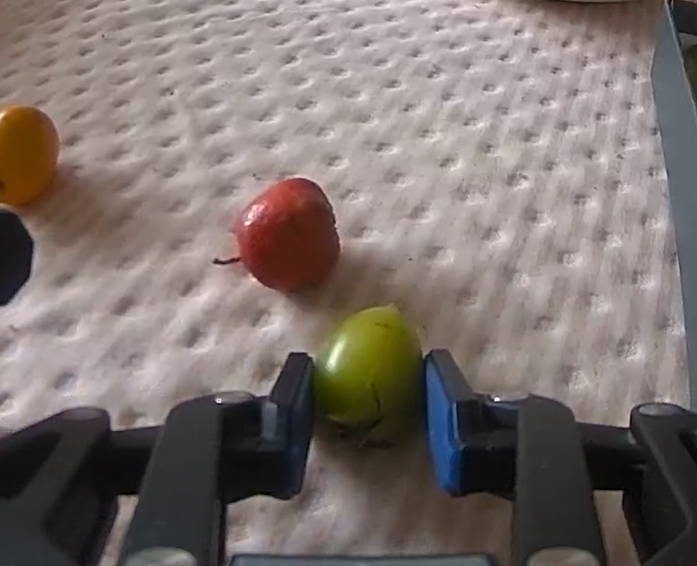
**What's the distance to the surface at x=382, y=551 from the camera position (millimeters)?**
149 mm

**Report the depth value at the surface at x=134, y=115. (in millimeters)**
271 mm

**Is the surface at x=449, y=197 nearer to the camera than the surface at x=280, y=94, or the other way round?**
The surface at x=449, y=197

